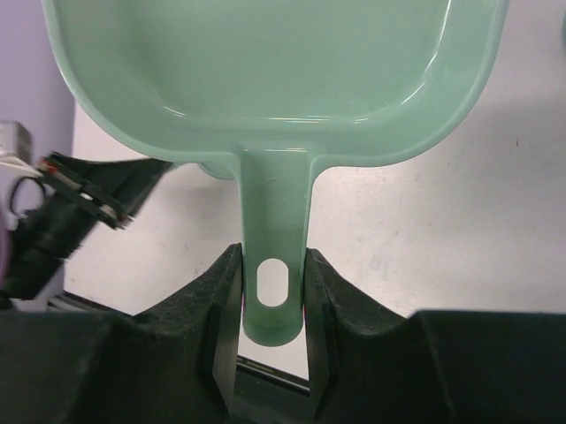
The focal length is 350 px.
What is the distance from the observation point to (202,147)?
0.12 meters

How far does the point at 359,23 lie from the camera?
0.425ft

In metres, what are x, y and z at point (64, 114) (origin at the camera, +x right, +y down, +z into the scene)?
(-0.471, -0.209, 0.747)

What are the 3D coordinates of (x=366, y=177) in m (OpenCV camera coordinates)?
(0.103, -0.041, 0.419)

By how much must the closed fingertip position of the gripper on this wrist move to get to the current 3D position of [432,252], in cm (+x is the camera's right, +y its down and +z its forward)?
(17.0, 2.7, 23.3)

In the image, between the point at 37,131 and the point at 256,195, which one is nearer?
the point at 256,195

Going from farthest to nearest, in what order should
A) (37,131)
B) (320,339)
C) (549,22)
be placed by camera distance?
(37,131) > (549,22) > (320,339)

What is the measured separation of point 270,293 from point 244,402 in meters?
0.17

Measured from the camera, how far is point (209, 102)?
137 mm

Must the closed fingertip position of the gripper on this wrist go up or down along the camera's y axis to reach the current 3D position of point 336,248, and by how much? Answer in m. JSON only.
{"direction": "down", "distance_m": 0.029}

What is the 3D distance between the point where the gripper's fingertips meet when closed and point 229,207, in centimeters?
37.8

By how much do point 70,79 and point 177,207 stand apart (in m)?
0.48

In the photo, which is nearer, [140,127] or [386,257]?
[140,127]

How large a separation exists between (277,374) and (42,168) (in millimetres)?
382

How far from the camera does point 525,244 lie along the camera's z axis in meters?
0.34

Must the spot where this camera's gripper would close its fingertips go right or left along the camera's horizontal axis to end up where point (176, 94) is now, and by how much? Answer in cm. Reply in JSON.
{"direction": "left", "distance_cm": 3.8}

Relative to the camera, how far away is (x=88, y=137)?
688 mm

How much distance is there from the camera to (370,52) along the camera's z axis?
133 mm

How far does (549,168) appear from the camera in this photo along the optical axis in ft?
1.09

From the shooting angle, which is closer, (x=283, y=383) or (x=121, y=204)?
(x=121, y=204)

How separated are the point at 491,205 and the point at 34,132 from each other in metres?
0.81

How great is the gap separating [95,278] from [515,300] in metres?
0.68

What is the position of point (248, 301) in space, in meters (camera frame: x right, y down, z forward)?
(-0.013, 0.036, 0.138)

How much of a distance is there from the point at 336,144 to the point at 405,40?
49mm

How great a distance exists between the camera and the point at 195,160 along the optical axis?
0.398 feet

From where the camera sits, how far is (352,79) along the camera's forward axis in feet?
0.45

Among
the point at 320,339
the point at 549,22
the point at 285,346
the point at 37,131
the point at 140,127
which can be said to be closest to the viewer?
the point at 320,339
